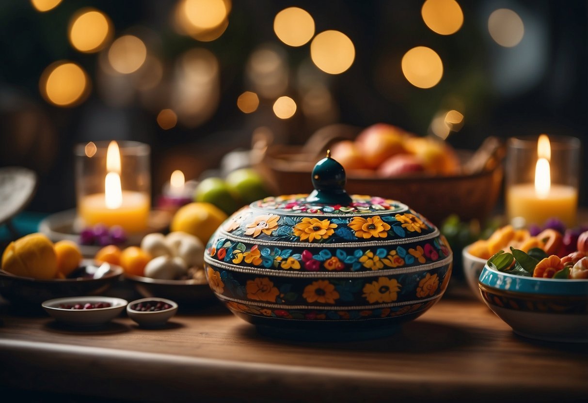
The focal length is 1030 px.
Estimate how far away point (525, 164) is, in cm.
140.8
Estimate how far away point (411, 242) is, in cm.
102.8
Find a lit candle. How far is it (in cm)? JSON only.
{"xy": [543, 194], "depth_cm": 138.2}
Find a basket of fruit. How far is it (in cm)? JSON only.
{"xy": [398, 169], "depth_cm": 130.9}
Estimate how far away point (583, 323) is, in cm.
100.5
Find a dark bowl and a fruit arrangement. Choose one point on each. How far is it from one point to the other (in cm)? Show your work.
Dark bowl: pixel (173, 289), depth ≈ 113.2 cm
Fruit arrangement: pixel (395, 152), depth ≈ 138.1 cm
Difference in the image plane ≈ 31.5 cm
Depth difference = 138.1 - 113.2 = 24.9 cm
Straight-line distance = √(difference in the image plane² + depth difference²) = √(31.5² + 24.9²) = 40.2 cm
